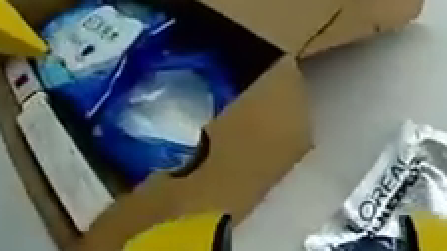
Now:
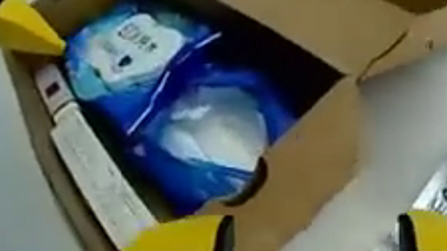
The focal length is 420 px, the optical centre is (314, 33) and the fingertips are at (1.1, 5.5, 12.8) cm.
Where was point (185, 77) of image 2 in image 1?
[142, 63]
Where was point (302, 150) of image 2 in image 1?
[248, 127]
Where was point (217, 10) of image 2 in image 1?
out of view
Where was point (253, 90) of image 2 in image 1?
[204, 72]
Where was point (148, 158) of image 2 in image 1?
[105, 138]
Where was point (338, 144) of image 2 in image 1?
[282, 121]
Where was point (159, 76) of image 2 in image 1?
[118, 62]
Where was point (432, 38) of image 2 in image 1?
[379, 20]
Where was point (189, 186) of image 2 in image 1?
[143, 163]
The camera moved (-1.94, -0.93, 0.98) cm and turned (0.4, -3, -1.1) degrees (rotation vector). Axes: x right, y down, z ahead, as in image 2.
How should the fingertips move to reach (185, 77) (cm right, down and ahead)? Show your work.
Same point in image 1: (142, 63)
Lens distortion: too large to triangulate
Depth by eye ≈ 27.6 cm
Right of the camera ≈ -8.8 cm
Down from the camera ≈ 3.0 cm
Offset = (right, down, depth) - fingertips = (-8.8, 3.0, 27.6) - (1.1, 5.5, 12.8) = (-9.9, -2.5, 14.8) cm
Would the fingertips close on that exact spot? no
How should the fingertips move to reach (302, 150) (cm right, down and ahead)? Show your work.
Same point in image 1: (248, 127)
Lens distortion: too large to triangulate
Depth by eye ≈ 19.7 cm
Right of the camera = (x - centre x) × depth / focal length = (302 - 314) × 19.7 / 420 = -0.6 cm
Down from the camera = (y - centre y) × depth / focal length = (150 - 33) × 19.7 / 420 = 5.5 cm
Offset = (right, down, depth) - fingertips = (-0.6, 5.5, 19.7) - (1.1, 5.5, 12.8) = (-1.7, 0.0, 6.9) cm
Would the fingertips close on that exact spot? no
